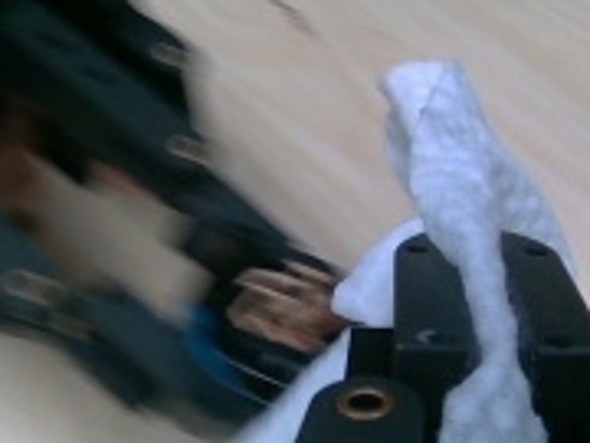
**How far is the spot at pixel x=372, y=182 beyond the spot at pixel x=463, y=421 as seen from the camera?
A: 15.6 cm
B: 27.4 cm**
A

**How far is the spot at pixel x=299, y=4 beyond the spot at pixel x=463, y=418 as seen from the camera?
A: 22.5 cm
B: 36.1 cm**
A

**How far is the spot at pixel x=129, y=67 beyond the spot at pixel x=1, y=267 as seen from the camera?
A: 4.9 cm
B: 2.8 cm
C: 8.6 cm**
B

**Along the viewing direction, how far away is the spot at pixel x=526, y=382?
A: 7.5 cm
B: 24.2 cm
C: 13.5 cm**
A

